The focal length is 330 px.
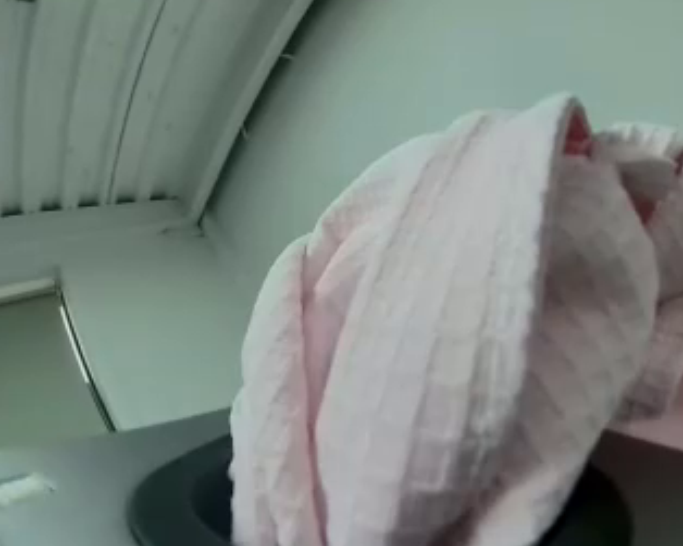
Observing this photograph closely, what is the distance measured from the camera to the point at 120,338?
5.859 ft

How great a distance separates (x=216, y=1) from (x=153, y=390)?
2083 millimetres

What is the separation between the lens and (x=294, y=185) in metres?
1.920

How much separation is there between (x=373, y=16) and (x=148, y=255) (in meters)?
2.048

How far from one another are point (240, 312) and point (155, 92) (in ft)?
4.935

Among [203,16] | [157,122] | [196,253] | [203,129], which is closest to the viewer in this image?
[203,16]

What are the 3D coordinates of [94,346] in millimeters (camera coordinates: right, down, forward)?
(-1399, 434, 1674)

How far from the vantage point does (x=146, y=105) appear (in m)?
1.626

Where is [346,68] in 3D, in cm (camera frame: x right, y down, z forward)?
(0.4, -104.3, 150.1)

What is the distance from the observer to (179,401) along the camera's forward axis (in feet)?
5.819

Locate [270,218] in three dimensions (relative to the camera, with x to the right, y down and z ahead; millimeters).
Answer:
(-465, -349, 2126)

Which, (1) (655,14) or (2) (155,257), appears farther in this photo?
(2) (155,257)

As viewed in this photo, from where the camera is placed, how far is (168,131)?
1874 mm

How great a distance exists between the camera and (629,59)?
0.743 meters

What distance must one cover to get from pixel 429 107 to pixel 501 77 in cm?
33.7

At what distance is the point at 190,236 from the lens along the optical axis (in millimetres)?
2476

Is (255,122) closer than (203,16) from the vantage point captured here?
No

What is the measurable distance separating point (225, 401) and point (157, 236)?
127.3 centimetres

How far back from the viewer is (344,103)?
1562 mm

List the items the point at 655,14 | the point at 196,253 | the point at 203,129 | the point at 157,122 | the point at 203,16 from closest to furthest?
the point at 655,14
the point at 203,16
the point at 157,122
the point at 203,129
the point at 196,253

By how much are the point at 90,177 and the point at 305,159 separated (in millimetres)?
1360

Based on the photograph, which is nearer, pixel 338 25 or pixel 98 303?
pixel 338 25

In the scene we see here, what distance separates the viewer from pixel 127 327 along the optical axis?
6.039 feet
